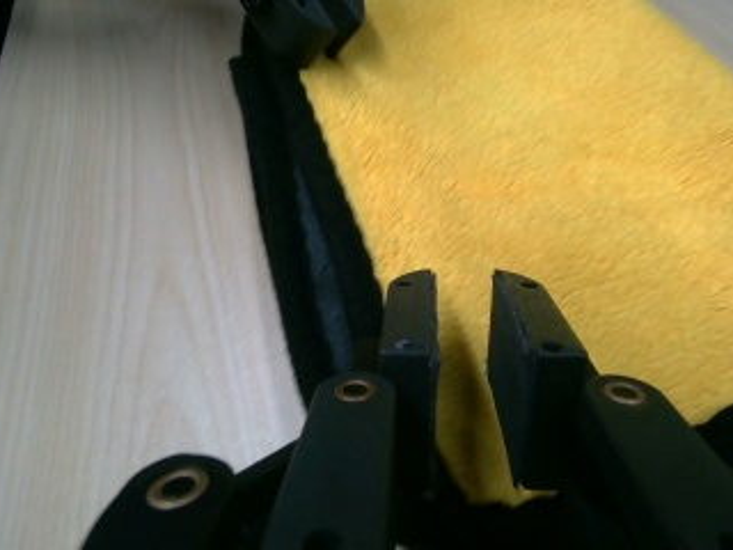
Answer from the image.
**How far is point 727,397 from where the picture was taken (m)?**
0.087

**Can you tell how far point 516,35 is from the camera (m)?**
0.178

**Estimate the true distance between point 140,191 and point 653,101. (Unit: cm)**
17.4

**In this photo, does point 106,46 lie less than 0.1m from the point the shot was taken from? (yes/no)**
No.

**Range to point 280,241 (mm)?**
143

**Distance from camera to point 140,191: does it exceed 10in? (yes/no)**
No.

